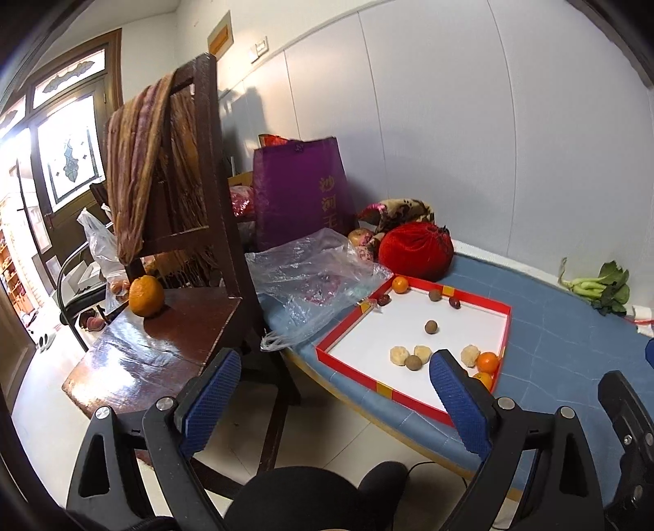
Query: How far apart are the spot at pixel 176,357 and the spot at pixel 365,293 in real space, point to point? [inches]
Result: Roughly 14.7in.
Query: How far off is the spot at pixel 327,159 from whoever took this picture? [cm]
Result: It's about 54.4cm away.
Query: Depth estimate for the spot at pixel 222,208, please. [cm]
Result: Close to 38.8cm.
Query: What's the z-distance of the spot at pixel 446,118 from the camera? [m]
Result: 0.483m.
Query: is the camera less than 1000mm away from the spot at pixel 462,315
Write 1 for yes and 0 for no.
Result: 1
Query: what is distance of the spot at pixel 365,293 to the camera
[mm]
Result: It's about 505mm away.
